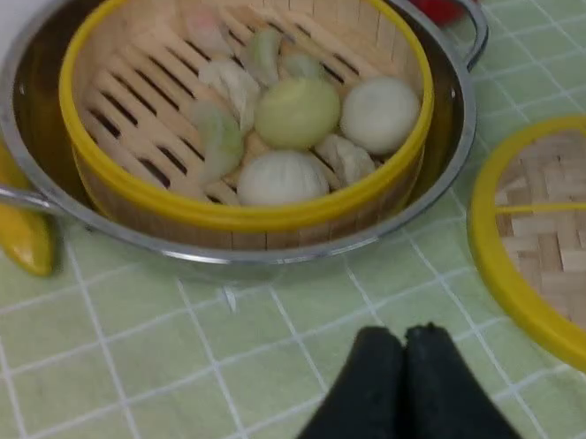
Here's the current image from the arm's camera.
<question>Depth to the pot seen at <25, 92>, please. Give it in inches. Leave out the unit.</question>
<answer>18.3</answer>
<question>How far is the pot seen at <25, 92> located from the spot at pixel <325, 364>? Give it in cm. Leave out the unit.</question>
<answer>22.5</answer>
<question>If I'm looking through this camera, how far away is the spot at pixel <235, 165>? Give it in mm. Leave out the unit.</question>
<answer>452</answer>
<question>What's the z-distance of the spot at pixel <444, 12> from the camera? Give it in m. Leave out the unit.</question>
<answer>0.620</answer>
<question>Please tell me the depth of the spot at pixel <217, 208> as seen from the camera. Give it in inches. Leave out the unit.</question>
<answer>16.2</answer>
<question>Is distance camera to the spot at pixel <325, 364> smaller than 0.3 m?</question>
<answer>Nope.</answer>
